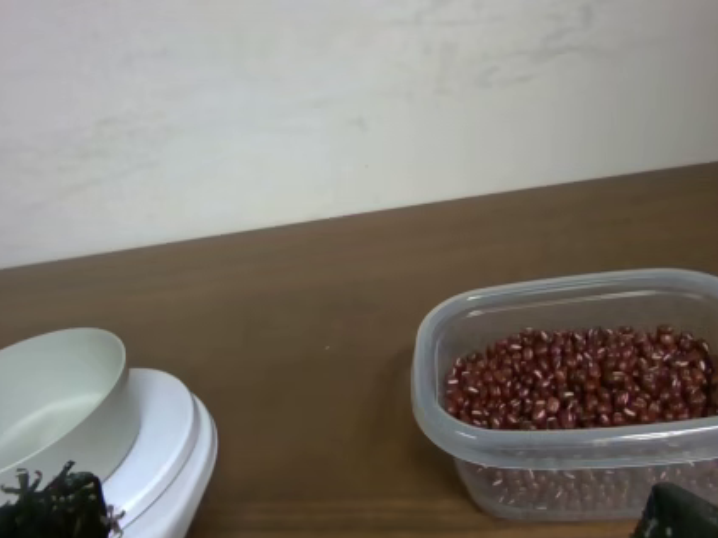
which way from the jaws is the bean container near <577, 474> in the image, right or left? Right.
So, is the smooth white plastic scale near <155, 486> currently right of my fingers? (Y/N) N.
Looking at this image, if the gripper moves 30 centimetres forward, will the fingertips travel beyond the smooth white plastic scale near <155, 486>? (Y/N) Y.
